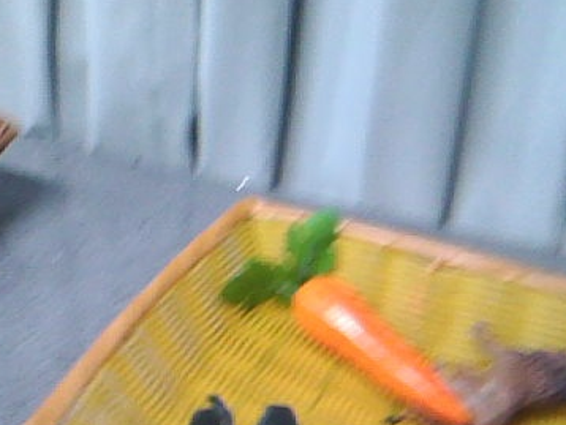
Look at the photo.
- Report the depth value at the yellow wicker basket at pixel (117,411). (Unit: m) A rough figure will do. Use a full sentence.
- In this image, the depth of the yellow wicker basket at pixel (117,411) is roughly 0.42 m.
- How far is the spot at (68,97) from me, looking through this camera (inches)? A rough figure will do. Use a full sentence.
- From the lens, the spot at (68,97) is about 31 in away.
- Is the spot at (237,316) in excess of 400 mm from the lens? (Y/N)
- Y.
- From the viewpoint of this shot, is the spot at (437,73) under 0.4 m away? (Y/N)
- N.
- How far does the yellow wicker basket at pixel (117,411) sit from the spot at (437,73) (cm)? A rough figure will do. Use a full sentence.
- As the crow flies, the spot at (437,73) to the yellow wicker basket at pixel (117,411) is 40 cm.
